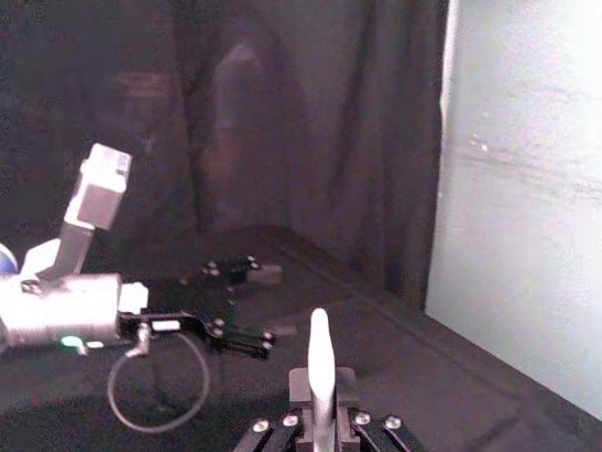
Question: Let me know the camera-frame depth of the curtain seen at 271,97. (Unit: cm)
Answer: 74.2

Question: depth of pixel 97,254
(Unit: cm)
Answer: 74.8

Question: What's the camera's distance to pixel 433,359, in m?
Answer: 0.501

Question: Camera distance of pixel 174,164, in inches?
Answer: 28.7

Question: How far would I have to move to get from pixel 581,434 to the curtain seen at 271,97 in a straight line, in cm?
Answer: 61.7

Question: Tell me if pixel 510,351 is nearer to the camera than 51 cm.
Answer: No

